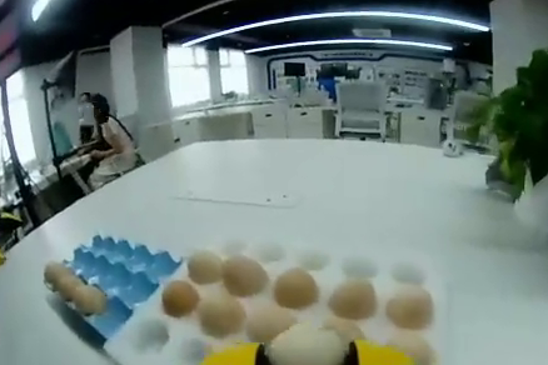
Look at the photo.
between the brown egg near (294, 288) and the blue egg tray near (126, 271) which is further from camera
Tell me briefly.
Farther: the blue egg tray
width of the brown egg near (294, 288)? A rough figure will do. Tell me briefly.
I'd say 40 millimeters.
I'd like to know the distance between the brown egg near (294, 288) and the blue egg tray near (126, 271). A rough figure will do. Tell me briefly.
Roughly 225 millimeters.
